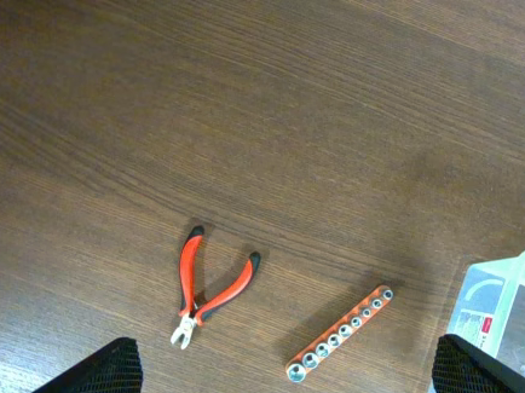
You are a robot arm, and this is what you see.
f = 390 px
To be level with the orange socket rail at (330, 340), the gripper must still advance 21 centimeters.
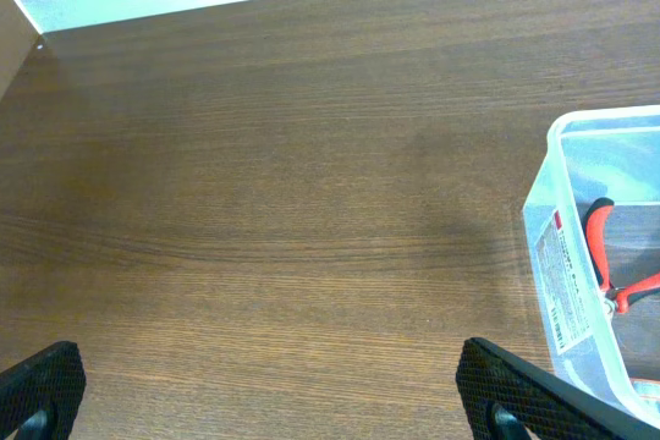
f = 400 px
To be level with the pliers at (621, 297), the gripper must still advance 15 centimeters.
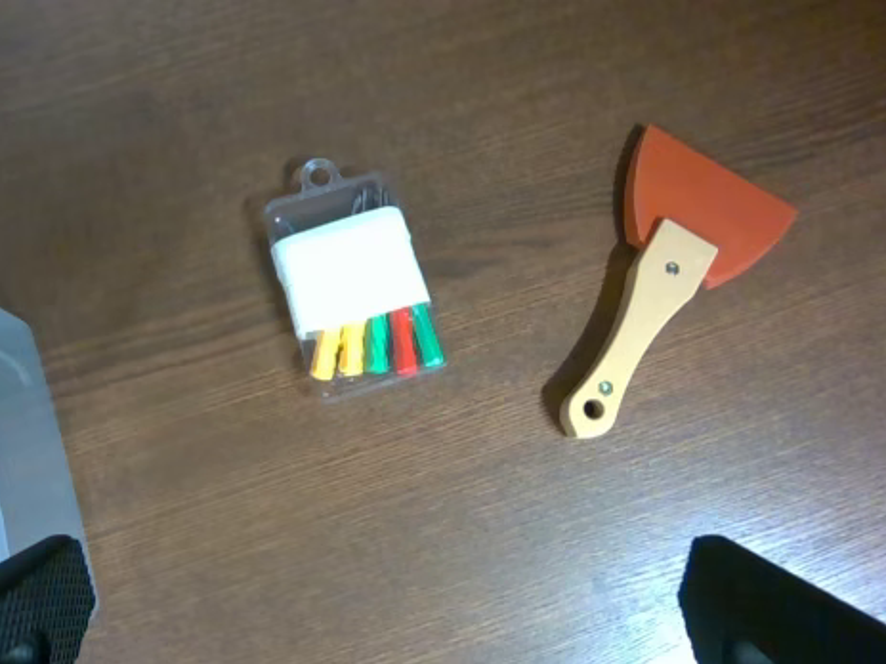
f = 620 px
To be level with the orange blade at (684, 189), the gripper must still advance 28 centimeters.
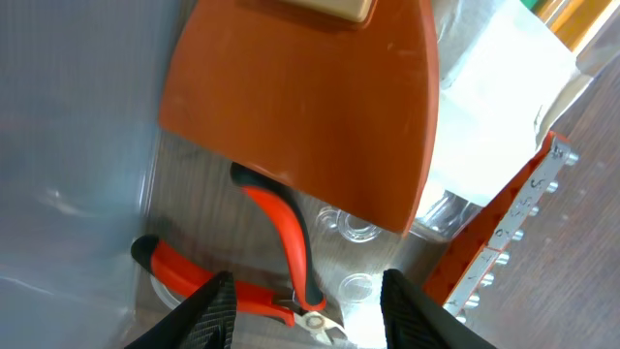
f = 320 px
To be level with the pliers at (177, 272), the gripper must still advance 4 centimeters.
